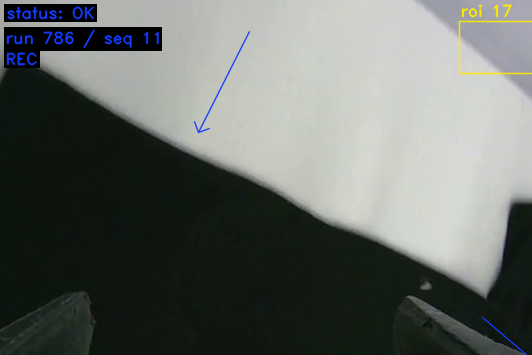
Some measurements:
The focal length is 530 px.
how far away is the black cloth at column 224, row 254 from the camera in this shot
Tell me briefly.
Depth: 32.8 centimeters.

